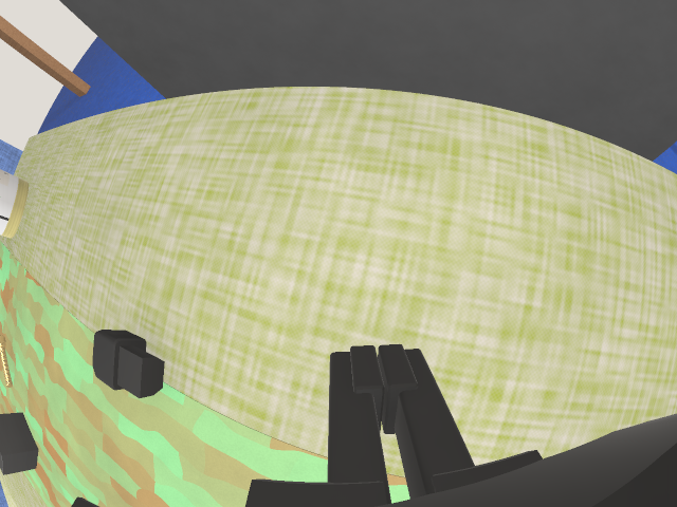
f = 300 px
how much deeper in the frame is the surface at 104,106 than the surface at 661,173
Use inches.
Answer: 65.6
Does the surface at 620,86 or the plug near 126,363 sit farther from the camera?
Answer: surface at 620,86
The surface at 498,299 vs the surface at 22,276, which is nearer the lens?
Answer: surface at 498,299
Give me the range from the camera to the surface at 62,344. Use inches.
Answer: 4.9
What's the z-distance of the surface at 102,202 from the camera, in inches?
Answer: 5.4
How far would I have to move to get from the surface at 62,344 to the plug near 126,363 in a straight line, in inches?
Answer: 3.9
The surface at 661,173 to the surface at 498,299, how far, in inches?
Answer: 4.3
